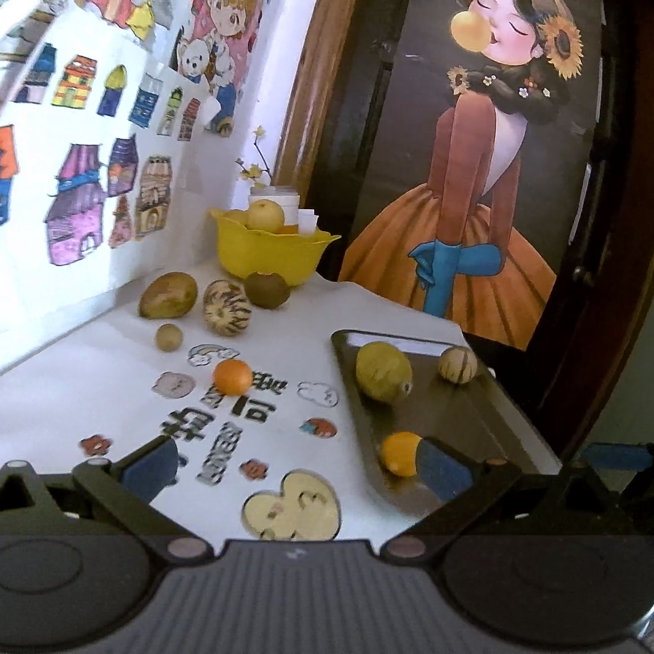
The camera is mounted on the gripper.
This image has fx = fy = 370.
<question>Of the two ends of the x-interval covering the white jar and the mango, which, right or left, is set by the white jar?</question>
<answer>right</answer>
<question>In a Cartesian frame with y pointing up over the image, would subtracting the y of the white jar from the y of the small brown fruit at x=169, y=337 give a negative or positive number?</question>
<answer>negative</answer>
<question>Under the rule 'ignore the green pear-like fruit at x=383, y=371 unless it is the nearer of it and the white jar to the lens', is the green pear-like fruit at x=383, y=371 ignored?</question>
<answer>no</answer>
